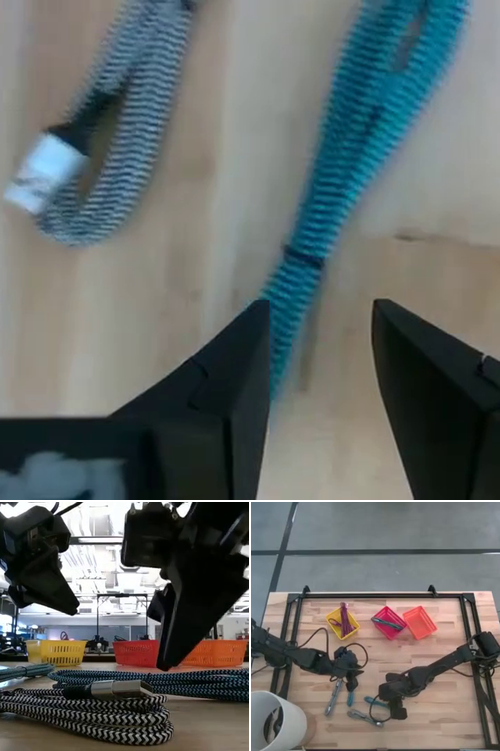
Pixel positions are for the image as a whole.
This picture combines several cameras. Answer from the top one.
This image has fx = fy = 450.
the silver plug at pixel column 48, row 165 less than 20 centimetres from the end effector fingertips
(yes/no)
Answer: yes
